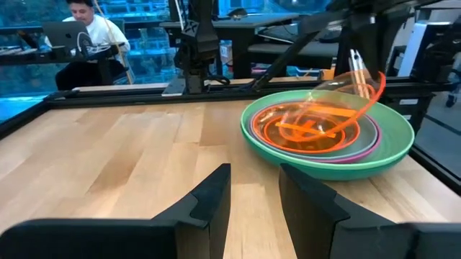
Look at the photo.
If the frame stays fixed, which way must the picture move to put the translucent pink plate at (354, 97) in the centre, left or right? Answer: left
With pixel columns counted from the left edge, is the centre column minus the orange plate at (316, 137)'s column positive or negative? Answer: negative
